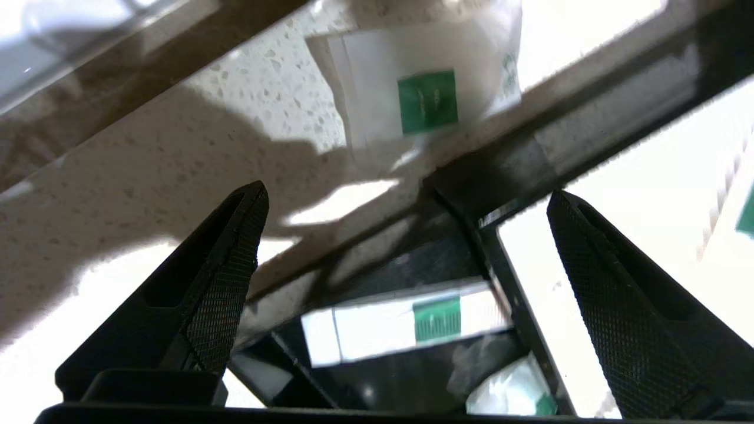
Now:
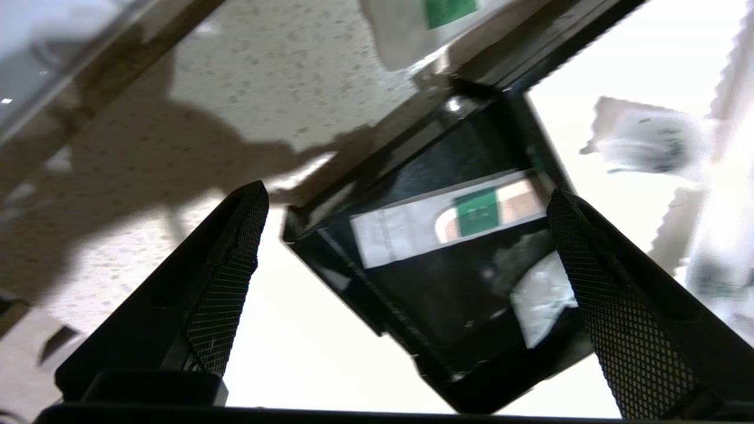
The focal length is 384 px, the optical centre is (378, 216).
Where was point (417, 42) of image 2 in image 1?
[391, 140]
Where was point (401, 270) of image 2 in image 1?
[350, 372]
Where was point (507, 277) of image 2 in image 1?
[464, 380]
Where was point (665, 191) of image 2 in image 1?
hidden
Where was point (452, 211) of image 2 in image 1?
[411, 316]
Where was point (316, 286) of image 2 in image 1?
hidden
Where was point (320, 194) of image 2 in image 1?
[270, 284]
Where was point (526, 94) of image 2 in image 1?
[497, 228]
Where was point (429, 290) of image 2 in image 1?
[379, 392]
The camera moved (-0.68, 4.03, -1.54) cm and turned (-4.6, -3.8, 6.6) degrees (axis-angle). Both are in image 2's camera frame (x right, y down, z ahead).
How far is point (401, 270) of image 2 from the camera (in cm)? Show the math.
In image 1: (350, 372)
Lens distortion: small
Corrected for the turn = (350, 372) rotated by (4.6, 3.8, -6.6) degrees = (392, 338)
Disparity in y = 338 - 270 = 68 px
Pixels from centre = 338 - 216 = 122 px
Depth = (focal length * move down - pixels from centre * move ahead) / disparity = (384 * 4.03 - 122 * (-1.54)) / 68 = (1547.52 - (-187.88)) / 68 = 1735.4 / 68 = 25.5 cm
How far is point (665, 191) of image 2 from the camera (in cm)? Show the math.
In image 1: hidden, so can't triangulate
Depth ≈ 20.5 cm
